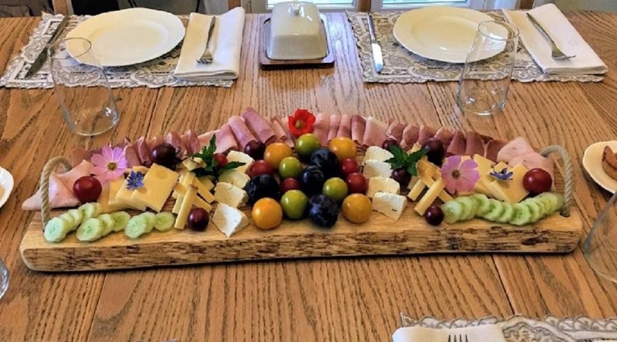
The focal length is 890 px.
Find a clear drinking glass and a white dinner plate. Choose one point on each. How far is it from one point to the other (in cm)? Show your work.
Clear drinking glass: pixel (82, 99), depth ≈ 148.7 cm
White dinner plate: pixel (129, 35), depth ≈ 165.8 cm
Offset in the image plane ≈ 14.1 cm
Depth offset = 165.8 - 148.7 = 17.1 cm
Distance = √(offset in the image plane² + depth offset²) = √(14.1² + 17.1²) = 22.2 cm
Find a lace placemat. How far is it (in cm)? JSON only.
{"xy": [426, 67], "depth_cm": 159.4}
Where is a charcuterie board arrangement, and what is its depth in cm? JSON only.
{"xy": [297, 194], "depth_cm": 124.1}
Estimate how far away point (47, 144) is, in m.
1.42
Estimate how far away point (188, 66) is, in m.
1.57
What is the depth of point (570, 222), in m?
1.25
